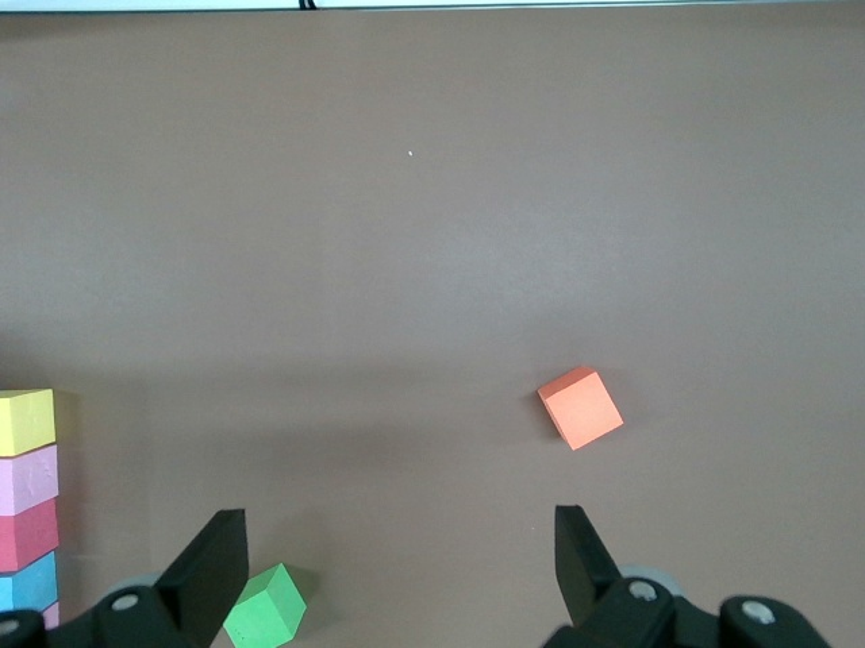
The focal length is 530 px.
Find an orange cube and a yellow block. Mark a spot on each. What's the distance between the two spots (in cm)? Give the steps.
Orange cube: pixel (581, 408), depth ≈ 53.9 cm
Yellow block: pixel (25, 411), depth ≈ 56.0 cm
Difference across the image ≈ 59.5 cm
Depth difference = 56.0 - 53.9 = 2.1 cm
Distance = sqrt(difference across the image^2 + depth difference^2) = sqrt(59.5^2 + 2.1^2) = 59.5 cm
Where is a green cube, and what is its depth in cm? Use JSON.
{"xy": [268, 610], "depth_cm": 55.1}
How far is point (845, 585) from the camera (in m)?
0.600
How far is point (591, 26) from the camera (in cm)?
57.4
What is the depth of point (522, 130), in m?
0.582
